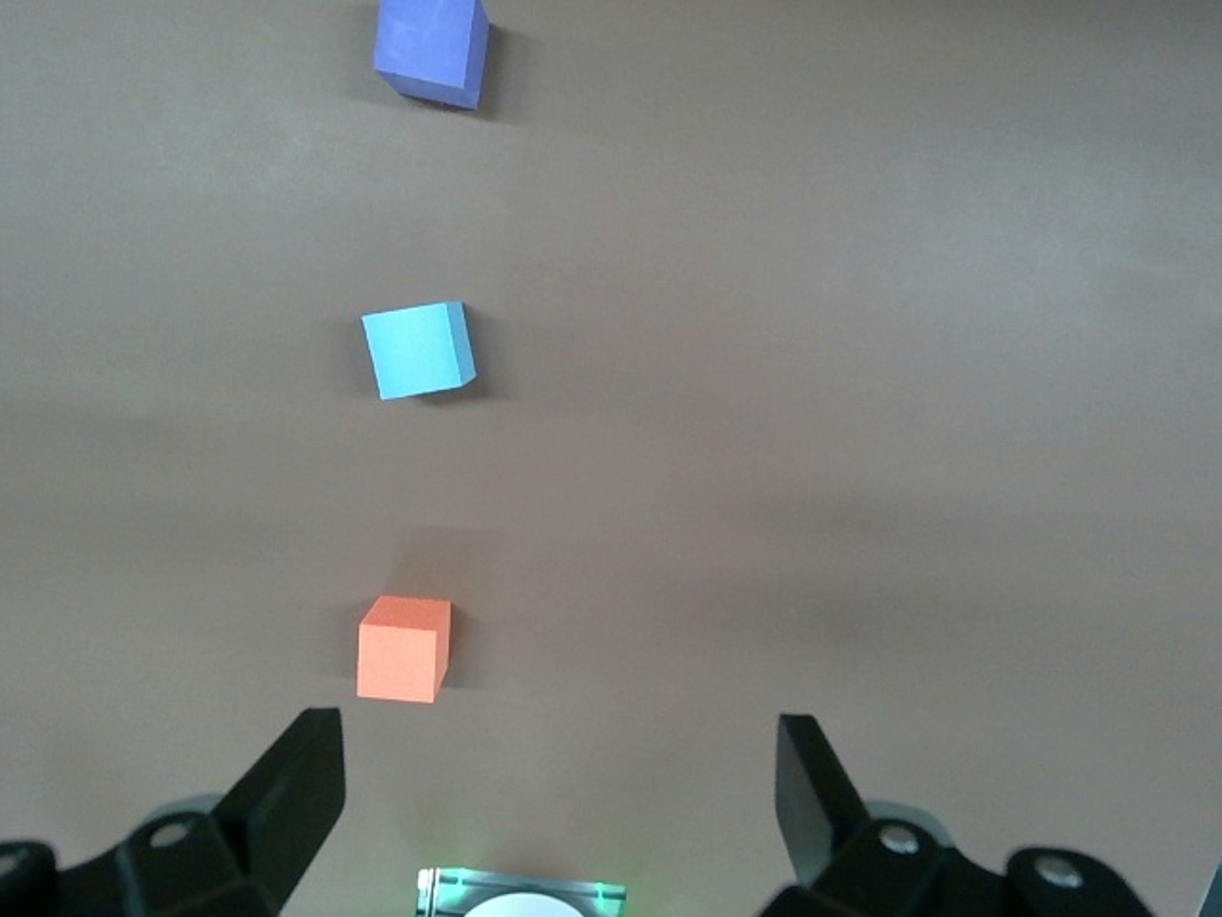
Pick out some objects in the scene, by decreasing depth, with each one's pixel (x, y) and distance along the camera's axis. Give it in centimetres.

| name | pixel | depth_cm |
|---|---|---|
| orange cube | [403, 642] | 57.6 |
| light blue cube | [413, 350] | 51.9 |
| light blue cube | [434, 50] | 47.8 |

